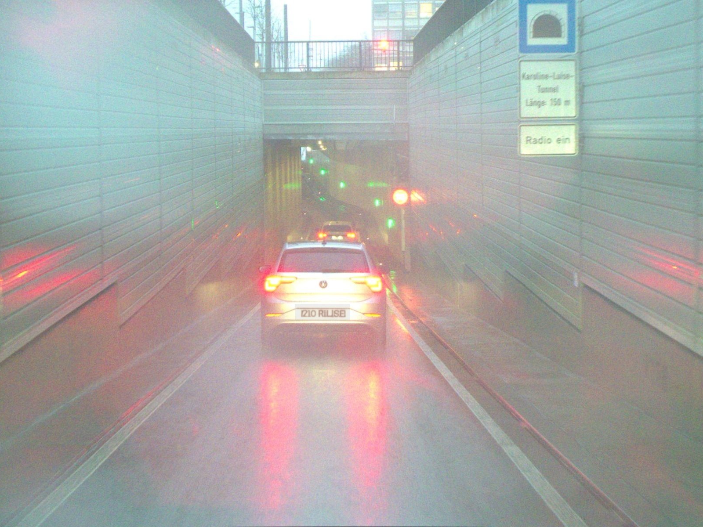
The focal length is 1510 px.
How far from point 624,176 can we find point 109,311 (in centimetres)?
528

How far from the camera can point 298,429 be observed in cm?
1913

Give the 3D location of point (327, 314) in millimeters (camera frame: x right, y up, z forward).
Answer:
(-308, -648, 19203)

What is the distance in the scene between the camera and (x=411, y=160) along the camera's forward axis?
49.7 ft

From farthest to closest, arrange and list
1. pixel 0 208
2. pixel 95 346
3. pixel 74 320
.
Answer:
pixel 95 346 > pixel 74 320 > pixel 0 208

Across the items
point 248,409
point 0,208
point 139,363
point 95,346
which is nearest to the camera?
point 0,208

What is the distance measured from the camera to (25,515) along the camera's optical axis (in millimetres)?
8124

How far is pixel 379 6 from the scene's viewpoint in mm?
15090

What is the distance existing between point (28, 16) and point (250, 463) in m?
8.94

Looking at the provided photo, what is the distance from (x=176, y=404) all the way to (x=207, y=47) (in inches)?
509

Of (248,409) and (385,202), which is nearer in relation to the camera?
(385,202)

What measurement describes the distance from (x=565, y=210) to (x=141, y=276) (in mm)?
4938

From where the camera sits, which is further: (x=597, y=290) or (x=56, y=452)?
(x=597, y=290)

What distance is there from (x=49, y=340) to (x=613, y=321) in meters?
5.82

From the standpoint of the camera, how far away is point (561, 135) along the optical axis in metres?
15.0

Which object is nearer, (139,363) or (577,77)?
(577,77)

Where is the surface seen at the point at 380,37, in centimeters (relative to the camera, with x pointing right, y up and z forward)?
(29, 225, 1505)

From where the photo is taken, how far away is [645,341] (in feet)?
41.2

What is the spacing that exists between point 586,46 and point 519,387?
3435 mm

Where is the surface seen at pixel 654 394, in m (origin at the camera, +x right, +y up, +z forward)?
(2.52, -1.08, 12.56)

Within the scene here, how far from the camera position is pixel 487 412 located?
13.2m

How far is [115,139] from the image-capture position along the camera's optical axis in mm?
15377

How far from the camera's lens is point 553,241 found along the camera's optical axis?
1806 centimetres
